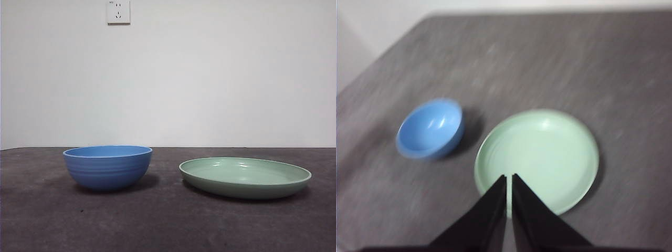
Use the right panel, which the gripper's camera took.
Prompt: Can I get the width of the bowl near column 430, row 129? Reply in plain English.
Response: The breadth of the bowl near column 430, row 129 is about 13.5 centimeters.

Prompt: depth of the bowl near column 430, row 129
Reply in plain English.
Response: In camera coordinates, the bowl near column 430, row 129 has a depth of 51.4 centimeters.

